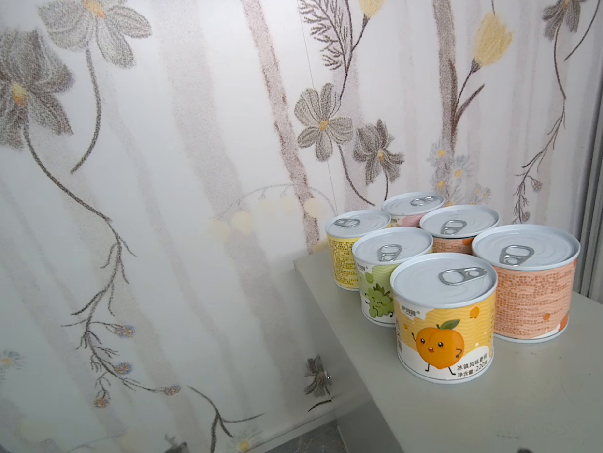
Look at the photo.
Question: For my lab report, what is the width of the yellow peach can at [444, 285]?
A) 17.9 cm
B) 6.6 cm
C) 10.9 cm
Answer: B

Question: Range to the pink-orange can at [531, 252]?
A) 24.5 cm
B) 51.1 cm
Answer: A

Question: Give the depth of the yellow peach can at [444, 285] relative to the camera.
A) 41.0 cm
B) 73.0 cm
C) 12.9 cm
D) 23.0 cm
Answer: D

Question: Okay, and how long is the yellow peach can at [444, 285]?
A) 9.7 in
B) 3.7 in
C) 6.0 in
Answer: B

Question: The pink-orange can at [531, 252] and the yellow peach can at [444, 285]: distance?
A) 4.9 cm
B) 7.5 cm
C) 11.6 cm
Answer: B

